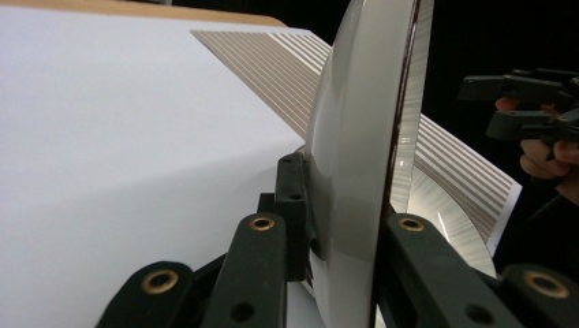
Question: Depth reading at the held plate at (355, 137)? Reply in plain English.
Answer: Looking through the camera, the held plate at (355, 137) is about 6.8 centimetres away.

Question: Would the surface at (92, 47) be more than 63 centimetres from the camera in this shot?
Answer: no

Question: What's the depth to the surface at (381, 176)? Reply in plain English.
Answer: The distance from the camera to the surface at (381, 176) comes out to 6.7 centimetres.

